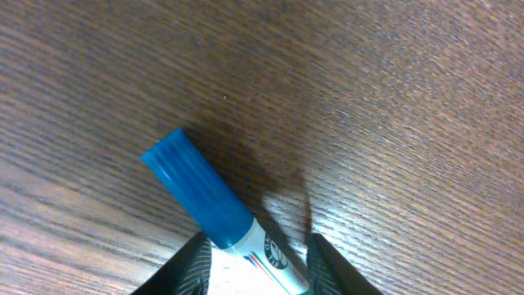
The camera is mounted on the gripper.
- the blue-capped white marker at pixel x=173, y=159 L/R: left
